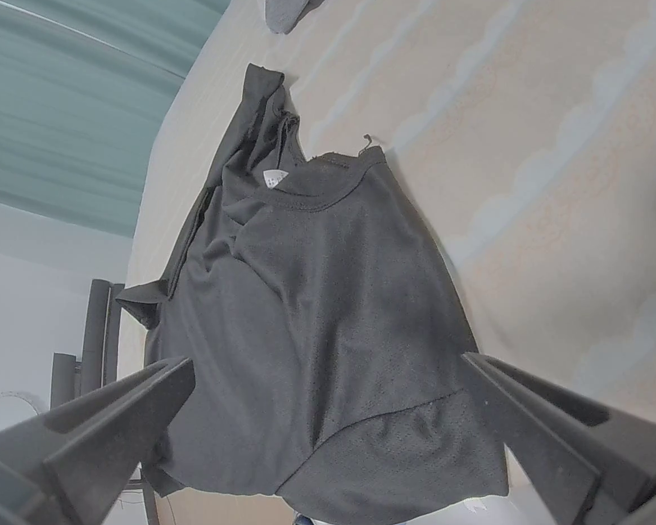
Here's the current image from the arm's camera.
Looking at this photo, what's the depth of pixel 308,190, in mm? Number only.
201
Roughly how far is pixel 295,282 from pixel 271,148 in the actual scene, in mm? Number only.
152
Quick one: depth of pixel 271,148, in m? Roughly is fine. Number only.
0.27
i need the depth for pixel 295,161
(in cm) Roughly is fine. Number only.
24
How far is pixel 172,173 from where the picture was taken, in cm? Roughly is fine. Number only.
66
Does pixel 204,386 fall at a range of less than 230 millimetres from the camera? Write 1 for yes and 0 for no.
0
